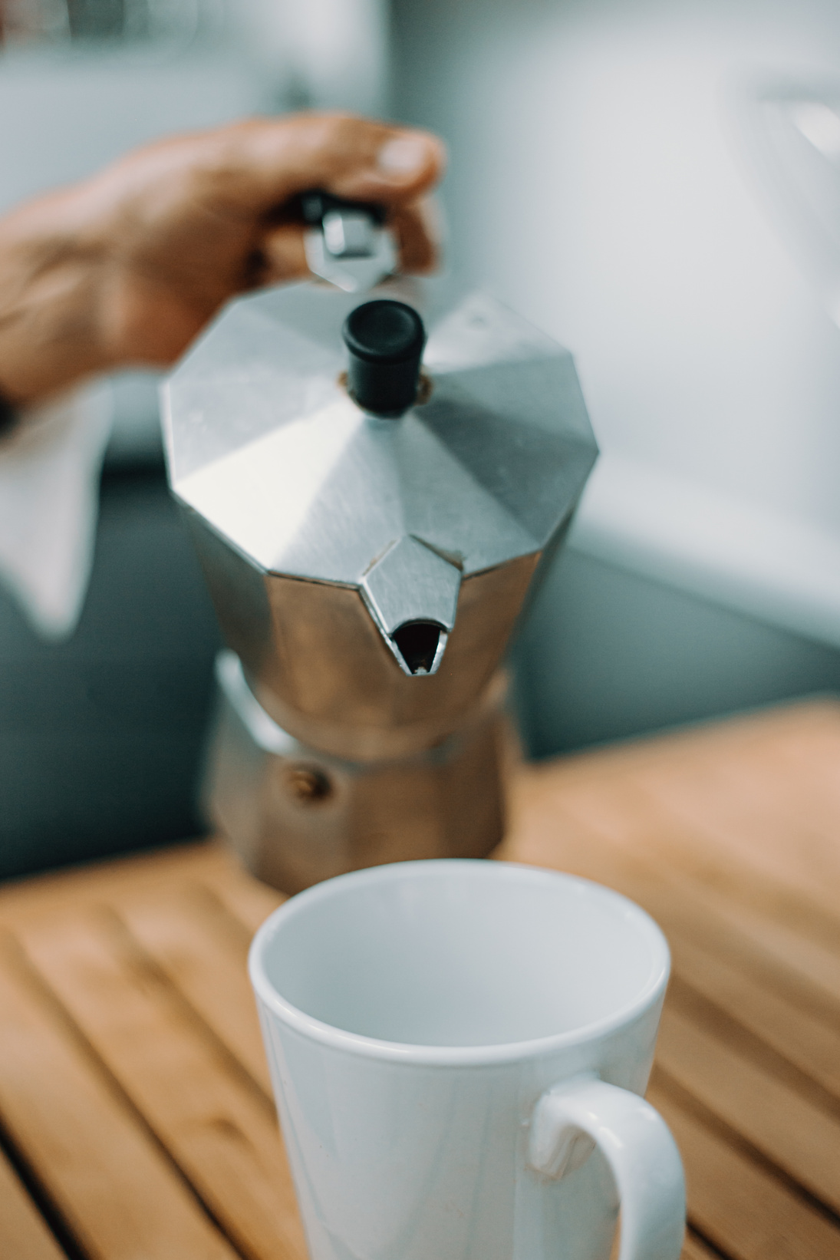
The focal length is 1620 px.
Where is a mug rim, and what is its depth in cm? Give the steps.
Pixel: (456, 1051)
Edges: (248, 971), (667, 964)
Span in the image = sqrt((667 - 248)^2 + (971 - 964)^2) = 419 px
Physical span: about 8.2 cm
Depth = focal length * physical span / span in the image = 1620 * 8.2 / 419 = 31.7 cm
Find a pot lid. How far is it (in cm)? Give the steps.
Pixel: (364, 461)
Edges: (164, 423), (594, 446)
Span in the image = sqrt((594 - 164)^2 + (446 - 423)^2) = 431 px
Physical span: about 9.9 cm
Depth = focal length * physical span / span in the image = 1620 * 9.9 / 431 = 37.2 cm
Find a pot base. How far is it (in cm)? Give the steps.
Pixel: (350, 798)
Edges: (204, 788), (504, 800)
Span in the image = sqrt((504 - 204)^2 + (800 - 788)^2) = 300 px
Physical span: about 8.1 cm
Depth = focal length * physical span / span in the image = 1620 * 8.1 / 300 = 43.7 cm
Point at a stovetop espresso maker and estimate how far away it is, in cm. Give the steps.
Pixel: (365, 547)
Edges: (345, 869), (376, 214)
Span in the image = sqrt((376 - 345)^2 + (869 - 214)^2) = 656 px
Physical span: about 15.3 cm
Depth = focal length * physical span / span in the image = 1620 * 15.3 / 656 = 37.8 cm
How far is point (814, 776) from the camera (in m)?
0.601
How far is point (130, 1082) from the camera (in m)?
0.419
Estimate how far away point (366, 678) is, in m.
0.376
